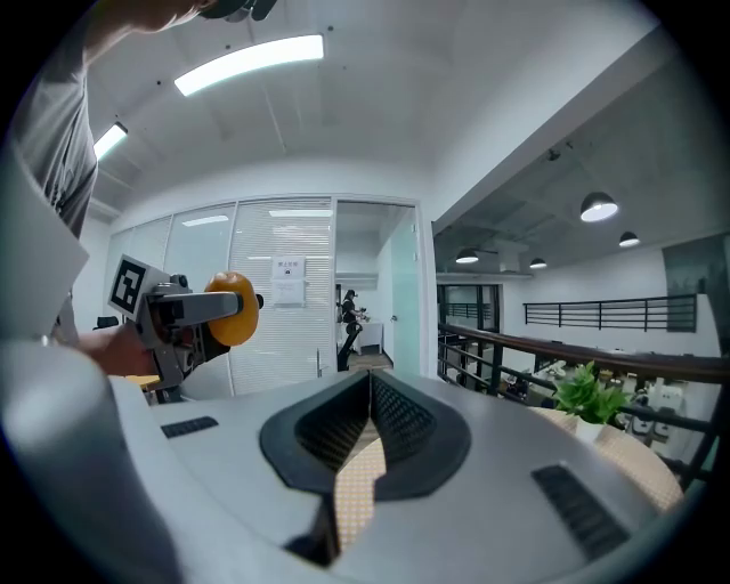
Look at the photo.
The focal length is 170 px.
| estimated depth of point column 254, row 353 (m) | 1.44 |
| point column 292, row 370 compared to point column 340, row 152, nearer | point column 292, row 370 |
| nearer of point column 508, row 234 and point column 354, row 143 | point column 354, row 143 |
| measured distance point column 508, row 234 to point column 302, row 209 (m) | 5.59 |
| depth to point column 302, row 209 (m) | 1.64 |
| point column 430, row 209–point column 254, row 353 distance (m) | 2.42 |
